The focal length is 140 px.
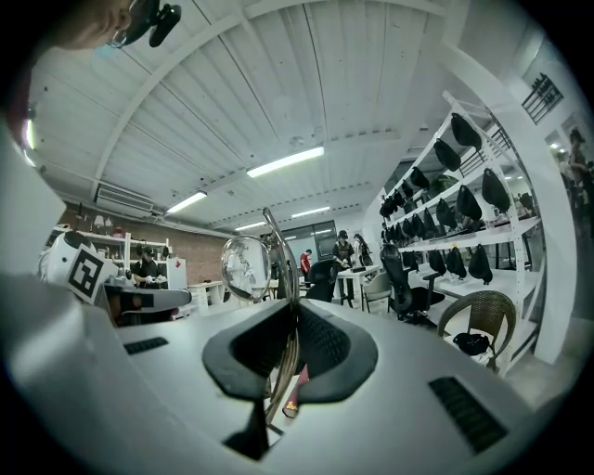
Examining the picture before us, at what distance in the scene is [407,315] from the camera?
4.601 feet

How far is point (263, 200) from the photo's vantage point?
12.391 feet

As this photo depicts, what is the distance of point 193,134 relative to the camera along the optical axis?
1.375 meters

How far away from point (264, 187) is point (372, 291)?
296.8 centimetres

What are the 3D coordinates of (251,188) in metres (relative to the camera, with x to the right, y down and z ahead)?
(-1.031, -1.004, 3.059)

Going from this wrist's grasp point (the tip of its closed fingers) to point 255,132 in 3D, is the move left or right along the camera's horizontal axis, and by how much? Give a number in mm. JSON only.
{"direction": "left", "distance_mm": 558}

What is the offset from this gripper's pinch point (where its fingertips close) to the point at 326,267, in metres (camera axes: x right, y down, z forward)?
(0.212, 0.193, 0.835)

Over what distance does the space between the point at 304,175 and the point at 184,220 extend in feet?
13.144

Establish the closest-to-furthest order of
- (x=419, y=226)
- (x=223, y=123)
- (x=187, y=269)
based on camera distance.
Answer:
(x=419, y=226) → (x=223, y=123) → (x=187, y=269)

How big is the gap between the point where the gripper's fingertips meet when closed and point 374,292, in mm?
2039

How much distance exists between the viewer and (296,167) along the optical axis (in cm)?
259.0

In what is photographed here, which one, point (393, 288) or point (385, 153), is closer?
point (393, 288)

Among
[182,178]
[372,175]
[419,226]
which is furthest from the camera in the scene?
[372,175]

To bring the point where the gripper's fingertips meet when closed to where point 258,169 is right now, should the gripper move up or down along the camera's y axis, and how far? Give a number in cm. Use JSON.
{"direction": "up", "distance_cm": 97.7}

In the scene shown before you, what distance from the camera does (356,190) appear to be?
368.8cm

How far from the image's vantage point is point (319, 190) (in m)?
3.709

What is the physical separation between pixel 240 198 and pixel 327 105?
2.844 m

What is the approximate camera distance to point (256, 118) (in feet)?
4.701

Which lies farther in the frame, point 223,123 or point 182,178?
point 182,178

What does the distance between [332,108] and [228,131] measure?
139.7 cm

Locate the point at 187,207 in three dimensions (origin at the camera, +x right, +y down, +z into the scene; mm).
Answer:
(-2959, -673, 3172)

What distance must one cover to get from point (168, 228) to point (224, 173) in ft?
9.137

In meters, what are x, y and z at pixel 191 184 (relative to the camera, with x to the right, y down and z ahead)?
(-2.132, -0.978, 2.360)

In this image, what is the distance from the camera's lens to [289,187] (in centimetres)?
331.7

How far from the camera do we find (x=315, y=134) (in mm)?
1829

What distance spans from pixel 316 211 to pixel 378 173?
2072 millimetres

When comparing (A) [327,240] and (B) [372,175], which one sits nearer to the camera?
(B) [372,175]
